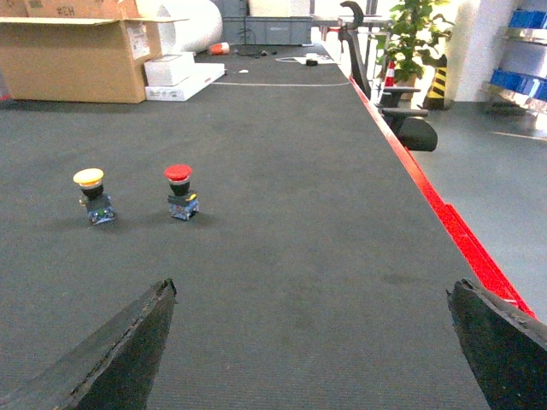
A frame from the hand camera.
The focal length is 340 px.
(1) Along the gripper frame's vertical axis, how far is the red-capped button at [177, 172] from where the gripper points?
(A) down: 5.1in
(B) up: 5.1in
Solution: (A) down: 5.1in
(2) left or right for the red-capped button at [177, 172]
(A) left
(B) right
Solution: (A) left
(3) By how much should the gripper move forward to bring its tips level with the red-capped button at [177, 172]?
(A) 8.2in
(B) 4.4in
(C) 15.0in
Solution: (C) 15.0in
